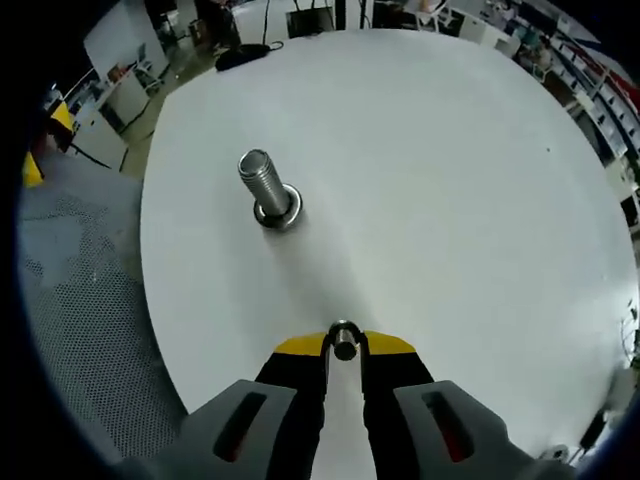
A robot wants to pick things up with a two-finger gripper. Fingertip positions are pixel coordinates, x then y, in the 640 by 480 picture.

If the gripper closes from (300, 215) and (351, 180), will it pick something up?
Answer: No

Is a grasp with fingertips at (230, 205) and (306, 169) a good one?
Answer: Yes

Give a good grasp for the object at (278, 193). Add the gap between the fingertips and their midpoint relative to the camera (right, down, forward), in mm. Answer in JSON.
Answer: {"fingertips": [[241, 207], [295, 175]], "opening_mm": 41, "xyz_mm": [-44, -32, 129]}

